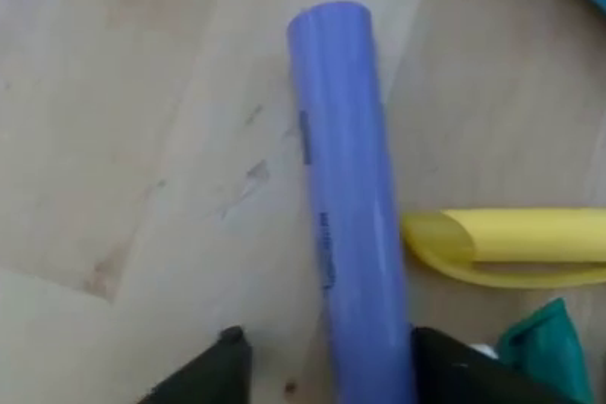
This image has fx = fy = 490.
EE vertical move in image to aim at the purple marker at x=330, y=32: up
